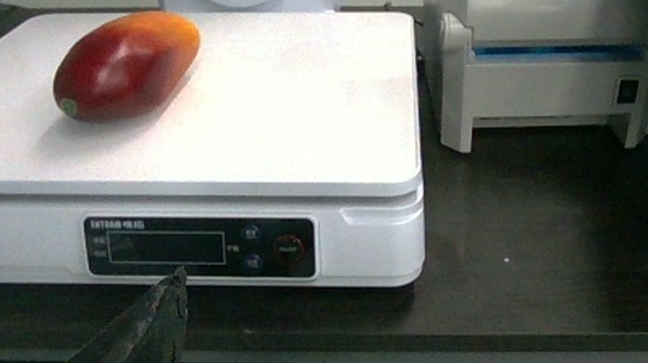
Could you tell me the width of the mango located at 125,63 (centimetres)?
About 6.3 cm, judging by the image.
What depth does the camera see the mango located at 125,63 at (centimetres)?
It's 38.9 cm away.
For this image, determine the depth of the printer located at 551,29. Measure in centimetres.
Its depth is about 49.7 cm.
